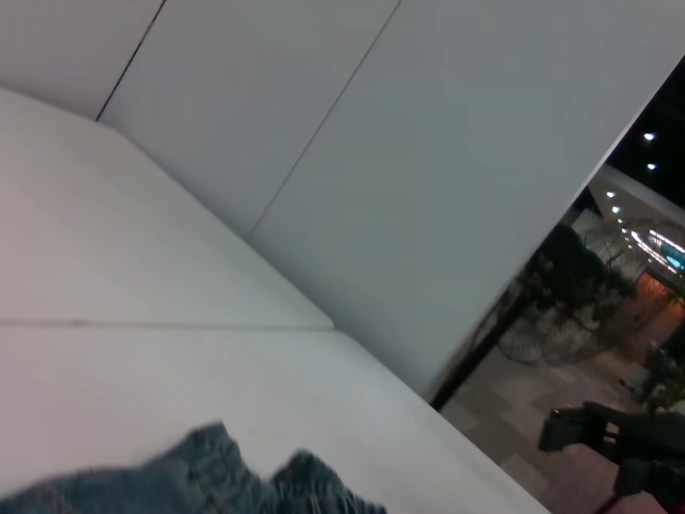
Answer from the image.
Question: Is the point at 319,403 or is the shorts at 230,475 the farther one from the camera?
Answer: the point at 319,403

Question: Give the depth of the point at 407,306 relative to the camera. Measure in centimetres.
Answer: 96.1 cm

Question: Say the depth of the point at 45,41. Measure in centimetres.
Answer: 102.1 cm

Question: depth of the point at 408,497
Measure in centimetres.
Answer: 59.7 cm

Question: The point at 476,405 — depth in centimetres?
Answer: 309.0 cm

